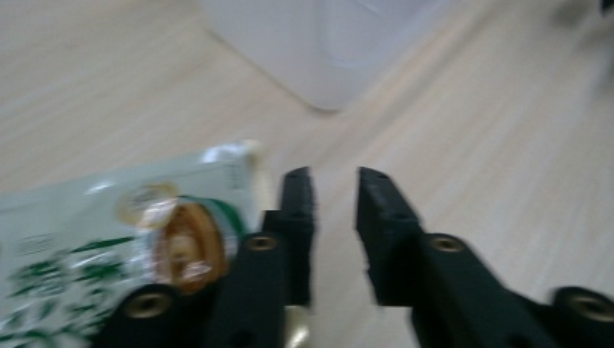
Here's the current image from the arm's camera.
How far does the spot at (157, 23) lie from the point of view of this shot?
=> 9 inches
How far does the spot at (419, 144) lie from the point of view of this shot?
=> 8 inches
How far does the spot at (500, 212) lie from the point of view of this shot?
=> 7 inches
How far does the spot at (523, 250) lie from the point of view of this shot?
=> 7 inches
